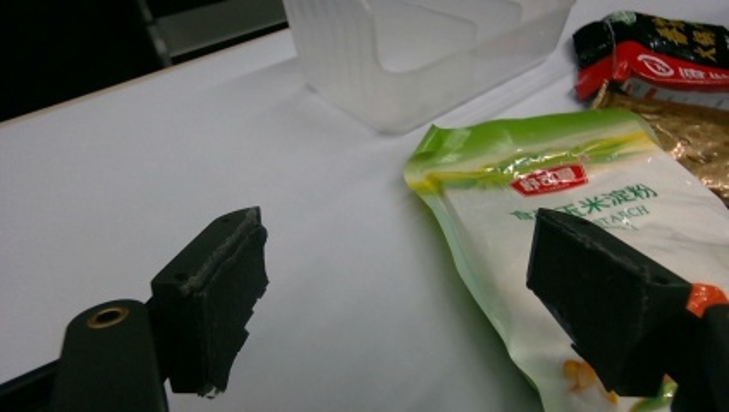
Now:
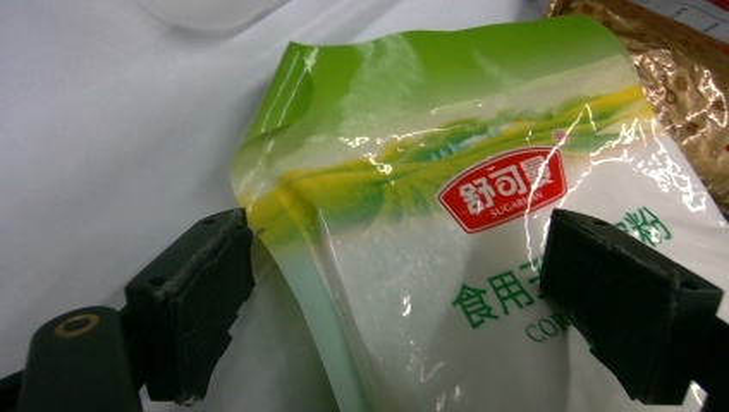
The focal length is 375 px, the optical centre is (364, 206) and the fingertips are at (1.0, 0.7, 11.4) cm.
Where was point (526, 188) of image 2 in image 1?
[558, 182]
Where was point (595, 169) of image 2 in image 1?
[607, 171]
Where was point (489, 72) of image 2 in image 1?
[543, 133]
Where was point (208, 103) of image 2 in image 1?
[394, 157]
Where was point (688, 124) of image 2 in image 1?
[704, 155]
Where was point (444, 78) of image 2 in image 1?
[517, 137]
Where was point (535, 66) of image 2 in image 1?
[570, 127]
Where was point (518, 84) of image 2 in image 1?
[561, 137]
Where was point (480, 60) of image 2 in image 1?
[539, 129]
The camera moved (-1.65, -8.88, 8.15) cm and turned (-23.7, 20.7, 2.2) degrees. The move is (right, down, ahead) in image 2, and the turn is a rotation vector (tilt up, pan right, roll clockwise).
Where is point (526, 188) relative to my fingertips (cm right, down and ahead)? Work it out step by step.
Match in image 1: (558, 182)
Lens distortion: small
With the camera's turn undone = (558, 182) rotated by (23.7, -20.7, -2.2) degrees = (415, 18)
Shift in y = 18 - 188 = -170 px
Pixels from centre = 18 - 206 = -188 px
Depth = (focal length · move down - pixels from centre · move ahead) / shift = (375 · (-8.88) - (-188) · 8.15) / (-170) = (-3330 - (-1532.2)) / (-170) = -1797.8 / (-170) = 10.6 cm
Right of the camera = (x - centre x) · depth / focal length = (526 - 364) · 10.6 / 375 = 4.6 cm
Down from the camera = (y - centre y) · depth / focal length = (188 - 206) · 10.6 / 375 = -0.5 cm
From the fingertips = (right, down, depth) - fingertips = (4.6, -0.5, 10.6) - (1.0, 0.7, 11.4) = (3.6, -1.2, -0.8) cm
Would the fingertips close on that exact spot? maybe
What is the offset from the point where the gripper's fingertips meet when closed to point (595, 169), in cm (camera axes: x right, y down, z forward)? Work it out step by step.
Match in image 1: (607, 171)
Lens distortion: small
With the camera's turn undone = (607, 171) rotated by (23.7, -20.7, -2.2) degrees = (458, 9)
Shift in y = 9 - 169 = -160 px
Pixels from centre = 9 - 206 = -197 px
Depth = (focal length · move down - pixels from centre · move ahead) / shift = (375 · (-8.88) - (-197) · 8.15) / (-160) = (-3330 - (-1605.55)) / (-160) = -1724.45 / (-160) = 10.8 cm
Right of the camera = (x - centre x) · depth / focal length = (595 - 364) · 10.8 / 375 = 6.7 cm
Down from the camera = (y - centre y) · depth / focal length = (169 - 206) · 10.8 / 375 = -1.1 cm
From the fingertips = (right, down, depth) - fingertips = (6.7, -1.1, 10.8) - (1.0, 0.7, 11.4) = (5.7, -1.8, -0.6) cm
Would the fingertips close on that exact spot? no
